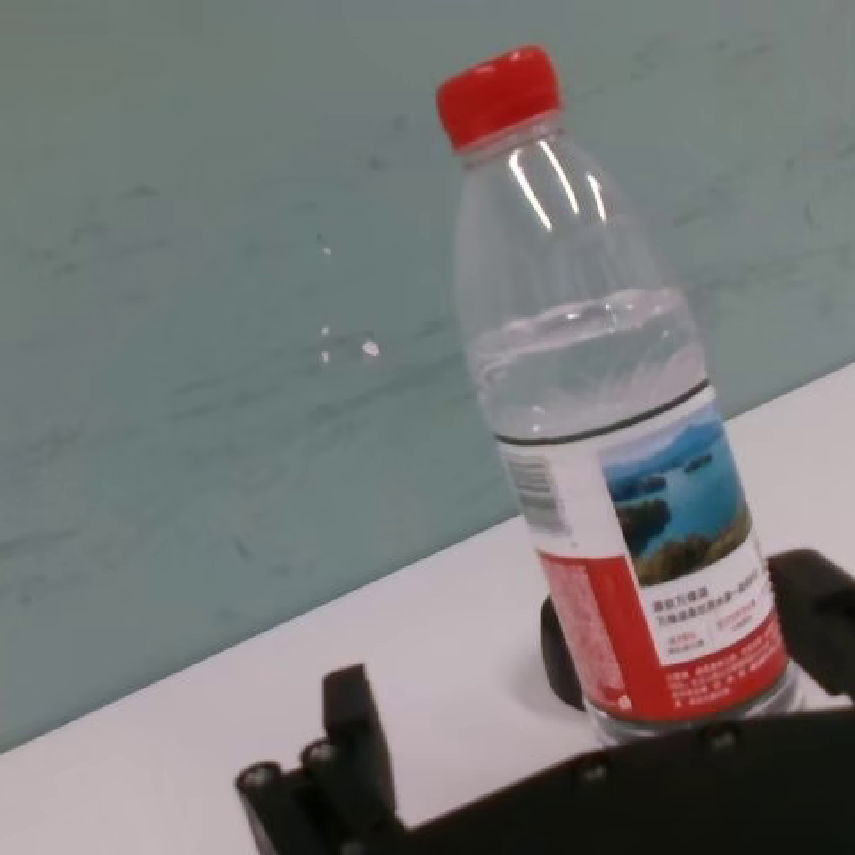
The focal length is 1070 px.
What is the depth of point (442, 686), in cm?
45.8
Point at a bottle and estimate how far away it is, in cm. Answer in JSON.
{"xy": [579, 333], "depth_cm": 28.7}
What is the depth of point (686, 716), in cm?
30.6
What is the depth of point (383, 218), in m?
0.583
